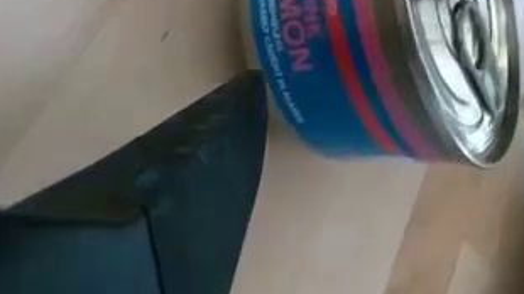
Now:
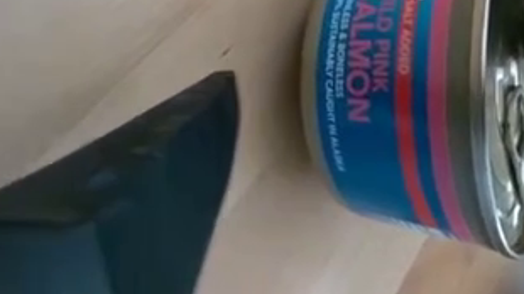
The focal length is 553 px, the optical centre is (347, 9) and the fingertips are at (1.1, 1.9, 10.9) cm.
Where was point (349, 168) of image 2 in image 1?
[306, 117]
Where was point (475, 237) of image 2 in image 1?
[442, 156]
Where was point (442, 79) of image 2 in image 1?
[370, 12]
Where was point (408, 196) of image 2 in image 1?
[368, 133]
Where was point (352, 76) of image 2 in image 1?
[287, 28]
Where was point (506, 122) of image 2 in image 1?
[458, 40]
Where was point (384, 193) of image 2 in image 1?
[352, 135]
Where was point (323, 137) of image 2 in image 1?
[279, 95]
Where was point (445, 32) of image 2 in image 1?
out of view
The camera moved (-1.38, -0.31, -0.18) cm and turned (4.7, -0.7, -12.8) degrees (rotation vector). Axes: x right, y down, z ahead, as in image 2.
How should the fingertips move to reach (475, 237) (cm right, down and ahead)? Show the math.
In image 1: (442, 156)
Lens distortion: small
With the camera's turn undone = (442, 156) rotated by (-4.7, 0.7, 12.8) degrees = (410, 225)
Shift in x = 410 − 475 = -65 px
Pixels from centre = 410 − 347 = 63 px
Depth = (focal length × move right − pixels from centre × move ahead) / shift = (553 × (-1.38) − 63 × (-0.18)) / (-65) = (-763.14 − (-11.34)) / (-65) = -751.8 / (-65) = 11.6 cm
Right of the camera = (x − centre x) × depth / focal length = (475 − 347) × 11.6 / 553 = 2.7 cm
Down from the camera = (y − centre y) × depth / focal length = (237 − 9) × 11.6 / 553 = 4.8 cm
Offset = (right, down, depth) − fingertips = (2.7, 4.8, 11.6) − (1.1, 1.9, 10.9) = (1.6, 2.9, 0.7) cm
Would the fingertips close on that exact spot? no
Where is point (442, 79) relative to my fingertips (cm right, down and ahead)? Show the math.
In image 1: (370, 12)
Lens distortion: small
With the camera's turn undone = (370, 12) rotated by (-4.7, 0.7, 12.8) degrees = (371, 63)
Shift in x = 371 − 442 = -71 px
Pixels from centre = 371 − 347 = 24 px
Depth = (focal length × move right − pixels from centre × move ahead) / shift = (553 × (-1.38) − 24 × (-0.18)) / (-71) = (-763.14 − (-4.32)) / (-71) = -758.82 / (-71) = 10.7 cm
Right of the camera = (x − centre x) × depth / focal length = (442 − 347) × 10.7 / 553 = 1.8 cm
Down from the camera = (y − centre y) × depth / focal length = (79 − 9) × 10.7 / 553 = 1.4 cm
Offset = (right, down, depth) − fingertips = (1.8, 1.4, 10.7) − (1.1, 1.9, 10.9) = (0.7, -0.5, -0.2) cm
Would the fingertips close on that exact spot? yes
